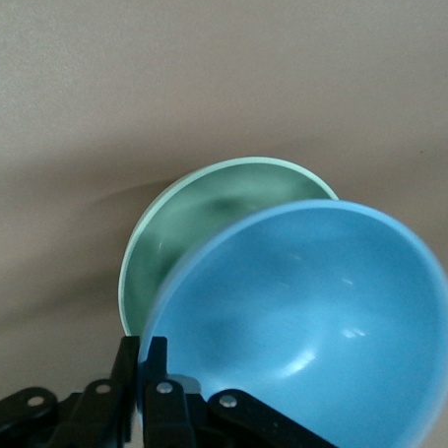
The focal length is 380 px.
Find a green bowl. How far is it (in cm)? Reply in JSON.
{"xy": [189, 222], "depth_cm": 22.1}
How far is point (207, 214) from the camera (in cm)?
22.0
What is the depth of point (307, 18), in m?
0.227
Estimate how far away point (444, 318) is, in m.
0.216
